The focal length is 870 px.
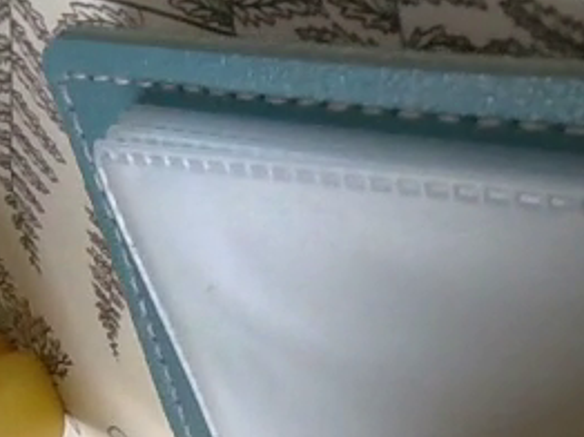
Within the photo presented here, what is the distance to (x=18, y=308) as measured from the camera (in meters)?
0.148

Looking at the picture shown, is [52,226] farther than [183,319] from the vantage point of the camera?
Yes

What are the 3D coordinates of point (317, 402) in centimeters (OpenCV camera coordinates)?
(0.2, 1.7, 7.7)

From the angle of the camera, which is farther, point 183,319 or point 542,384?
point 183,319

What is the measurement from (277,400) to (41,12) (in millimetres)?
51

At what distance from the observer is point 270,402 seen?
0.082 m

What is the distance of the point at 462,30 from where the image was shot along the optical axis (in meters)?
0.062

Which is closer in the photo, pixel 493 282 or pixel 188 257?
pixel 493 282

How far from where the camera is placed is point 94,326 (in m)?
0.129

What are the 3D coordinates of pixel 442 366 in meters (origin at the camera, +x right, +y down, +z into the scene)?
(0.011, 0.011, 0.064)

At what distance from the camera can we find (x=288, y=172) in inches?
2.61

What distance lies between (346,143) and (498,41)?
0.012 metres

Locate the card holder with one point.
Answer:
(576, 357)

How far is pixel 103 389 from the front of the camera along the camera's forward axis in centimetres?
13.8

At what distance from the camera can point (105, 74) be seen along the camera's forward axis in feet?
0.272

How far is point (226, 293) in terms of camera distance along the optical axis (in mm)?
79

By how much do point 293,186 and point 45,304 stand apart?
83 millimetres
